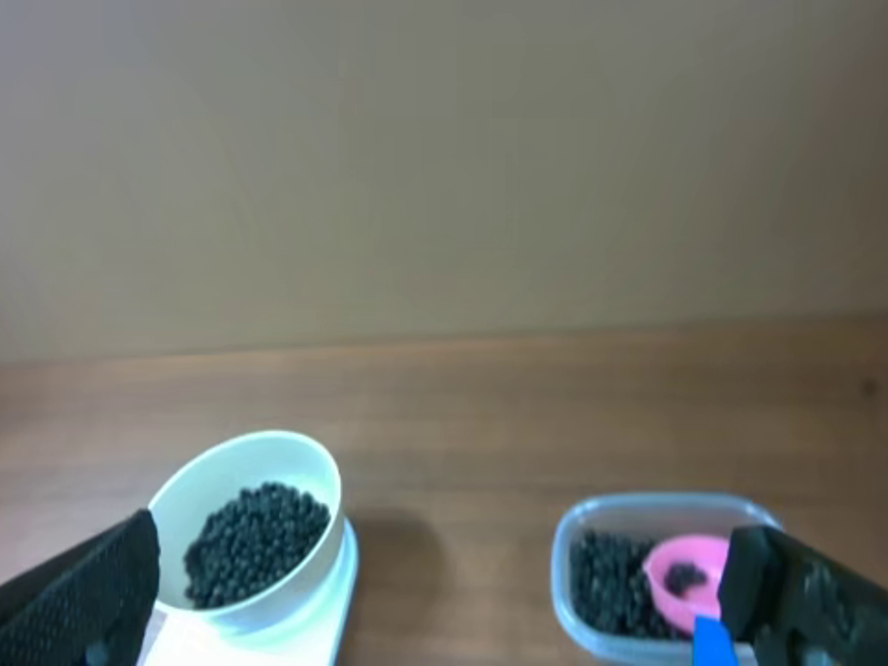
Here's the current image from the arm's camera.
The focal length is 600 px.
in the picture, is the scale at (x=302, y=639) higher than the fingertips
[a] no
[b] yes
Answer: [a]
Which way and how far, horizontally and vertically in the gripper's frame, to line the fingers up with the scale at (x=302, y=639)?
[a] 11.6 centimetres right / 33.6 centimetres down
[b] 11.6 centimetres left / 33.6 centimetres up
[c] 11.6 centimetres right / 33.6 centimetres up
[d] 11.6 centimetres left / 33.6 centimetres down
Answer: [d]
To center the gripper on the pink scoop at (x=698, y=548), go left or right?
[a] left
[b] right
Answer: [b]
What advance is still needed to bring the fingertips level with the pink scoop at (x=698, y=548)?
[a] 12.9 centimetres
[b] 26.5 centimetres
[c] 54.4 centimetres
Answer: [b]
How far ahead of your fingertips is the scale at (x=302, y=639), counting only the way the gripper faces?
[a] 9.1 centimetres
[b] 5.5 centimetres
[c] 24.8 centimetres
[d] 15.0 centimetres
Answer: [c]
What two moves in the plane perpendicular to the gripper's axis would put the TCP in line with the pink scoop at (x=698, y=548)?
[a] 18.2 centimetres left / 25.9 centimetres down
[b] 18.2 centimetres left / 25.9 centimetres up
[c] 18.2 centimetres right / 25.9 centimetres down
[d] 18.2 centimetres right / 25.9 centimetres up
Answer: [c]
